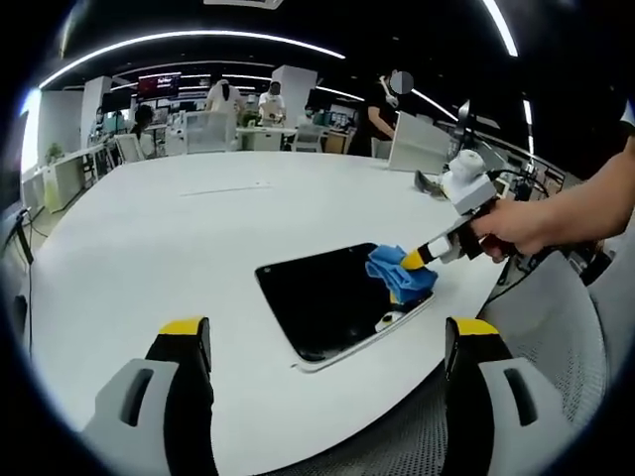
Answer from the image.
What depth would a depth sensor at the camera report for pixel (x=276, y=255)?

33.6 cm

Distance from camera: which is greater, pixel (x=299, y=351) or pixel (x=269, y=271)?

Pixel (x=269, y=271)

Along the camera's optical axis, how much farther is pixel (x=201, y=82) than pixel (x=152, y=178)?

269.9 cm

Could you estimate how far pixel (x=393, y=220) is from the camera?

53.5 cm

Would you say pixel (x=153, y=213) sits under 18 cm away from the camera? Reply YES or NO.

NO

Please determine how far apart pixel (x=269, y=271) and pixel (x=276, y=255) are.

4.4 cm

